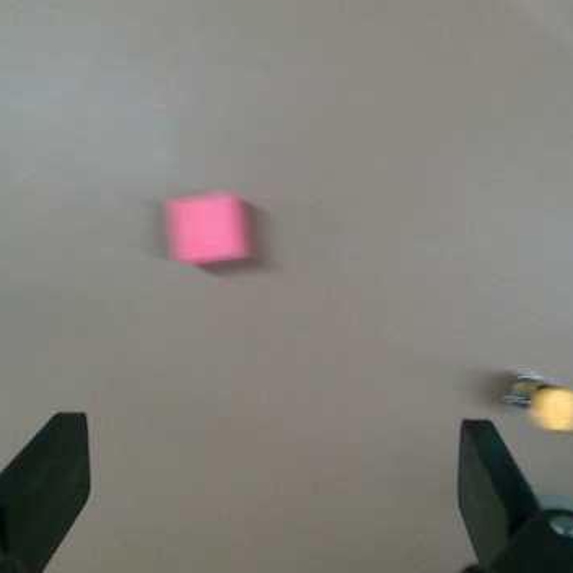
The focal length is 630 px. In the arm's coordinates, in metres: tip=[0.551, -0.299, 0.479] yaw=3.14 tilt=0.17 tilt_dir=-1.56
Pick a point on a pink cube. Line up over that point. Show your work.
Pink cube: at (209, 233)
Spot straight below the gripper: (307, 315)
Error right in the picture: about -0.089 m
Error up in the picture: about 0.082 m
Picture right, in the arm's axes = (cos(yaw), sin(yaw)) = (cos(3.14), sin(3.14)) = (-1.000, 0.002)
Picture up, in the arm's axes = (-sin(yaw), cos(yaw)) = (-0.002, -1.000)
Move = error right * picture right + error up * picture up = -0.089 * (-1.000, 0.002) + 0.082 * (-0.002, -1.000) = (0.089, -0.082) m
New position = tip + move = (0.551, -0.299) + (0.089, -0.082) = (0.640, -0.381) m
Distance to move = sqrt(0.089^2 + (-0.082)^2) = 0.121 m
Lined up before moving (within 0.02 m)? 0.121 >= 0.02, so no
